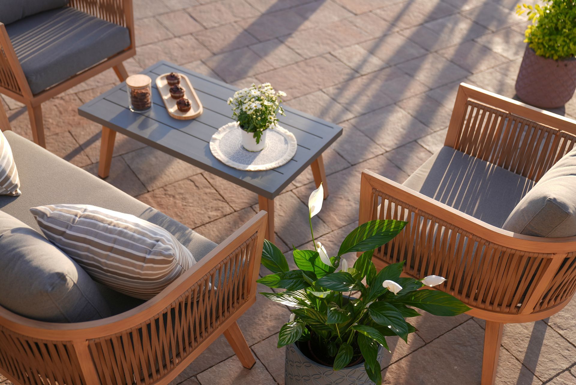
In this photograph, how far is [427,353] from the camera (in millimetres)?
2201

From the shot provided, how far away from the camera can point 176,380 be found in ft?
6.75

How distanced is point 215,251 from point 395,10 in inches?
146

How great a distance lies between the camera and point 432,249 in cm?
190

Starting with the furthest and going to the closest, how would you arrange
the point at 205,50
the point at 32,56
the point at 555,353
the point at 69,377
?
the point at 205,50 > the point at 32,56 > the point at 555,353 > the point at 69,377

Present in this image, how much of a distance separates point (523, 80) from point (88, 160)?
9.43 ft

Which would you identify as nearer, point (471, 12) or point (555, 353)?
point (555, 353)

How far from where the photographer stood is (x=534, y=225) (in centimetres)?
168

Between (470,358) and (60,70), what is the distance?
2.50 meters

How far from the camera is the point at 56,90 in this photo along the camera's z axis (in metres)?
2.96

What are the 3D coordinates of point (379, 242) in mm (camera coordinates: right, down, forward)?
(278, 150, 1621)

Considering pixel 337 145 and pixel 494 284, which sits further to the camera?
pixel 337 145

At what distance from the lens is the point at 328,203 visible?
2.89 m

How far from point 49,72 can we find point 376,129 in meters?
1.93

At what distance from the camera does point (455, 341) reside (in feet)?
7.38

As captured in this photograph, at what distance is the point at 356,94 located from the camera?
3.69m

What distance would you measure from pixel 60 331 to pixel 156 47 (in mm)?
3041

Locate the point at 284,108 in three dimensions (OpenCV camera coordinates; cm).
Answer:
(-2, -43, 274)

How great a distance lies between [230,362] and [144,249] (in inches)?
33.9

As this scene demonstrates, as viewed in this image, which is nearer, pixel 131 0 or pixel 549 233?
pixel 549 233

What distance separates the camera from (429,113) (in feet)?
11.7

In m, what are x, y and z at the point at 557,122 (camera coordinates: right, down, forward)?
(1.12, -0.29, 2.21)

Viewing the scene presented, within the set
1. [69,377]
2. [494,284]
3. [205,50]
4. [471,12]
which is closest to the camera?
[69,377]
